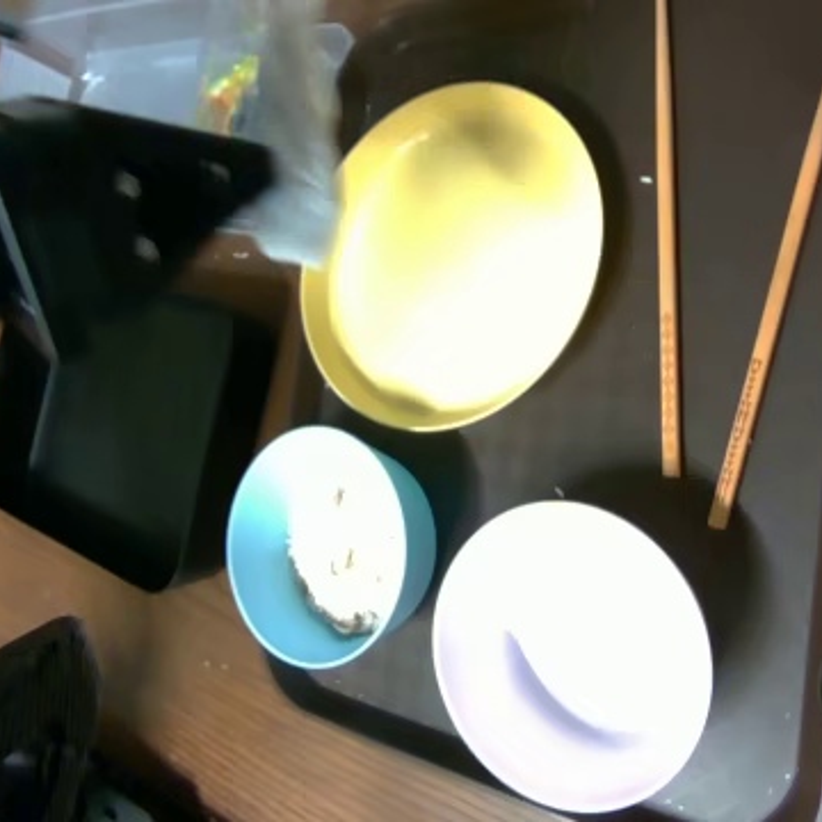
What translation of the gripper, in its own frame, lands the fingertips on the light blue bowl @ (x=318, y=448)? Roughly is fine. left 69 millimeters / down 112 millimeters / forward 276 millimeters
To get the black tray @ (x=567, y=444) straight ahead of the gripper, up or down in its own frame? down
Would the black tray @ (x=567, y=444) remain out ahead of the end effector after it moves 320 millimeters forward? no
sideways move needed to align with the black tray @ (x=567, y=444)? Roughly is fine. right 56 millimeters
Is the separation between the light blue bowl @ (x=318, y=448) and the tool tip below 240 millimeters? no
